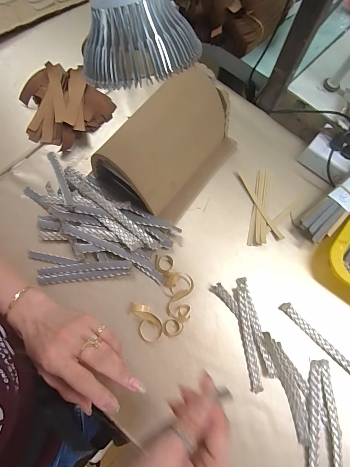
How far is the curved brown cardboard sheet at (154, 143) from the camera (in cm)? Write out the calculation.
Edges: (225, 91), (121, 198)
Real span ≈ 22.3 cm
Apparent span = sqrt((225 - 121)^2 + (198 - 91)^2) = 149 px
Focal length ≈ 270 px
Distance = focal length * real span / apparent span = 270 * 22.3 / 149 = 40.4 cm
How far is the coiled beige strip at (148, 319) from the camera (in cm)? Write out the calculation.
Edges: (134, 302), (150, 342)
Real span ≈ 5.9 cm
Apparent span = sqrt((150 - 134)^2 + (342 - 302)^2) = 43 px
Distance = focal length * real span / apparent span = 270 * 5.9 / 43 = 37.0 cm
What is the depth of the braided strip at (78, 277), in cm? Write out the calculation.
Edges: (37, 280), (129, 274)
Real span ≈ 13.5 cm
Apparent span = sqrt((129 - 37)^2 + (280 - 274)^2) = 92 px
Distance = focal length * real span / apparent span = 270 * 13.5 / 92 = 39.6 cm
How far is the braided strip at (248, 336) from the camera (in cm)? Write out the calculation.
Edges: (238, 279), (258, 393)
Real span ≈ 16.1 cm
Apparent span = sqrt((258 - 238)^2 + (393 - 279)^2) = 116 px
Distance = focal length * real span / apparent span = 270 * 16.1 / 116 = 37.5 cm
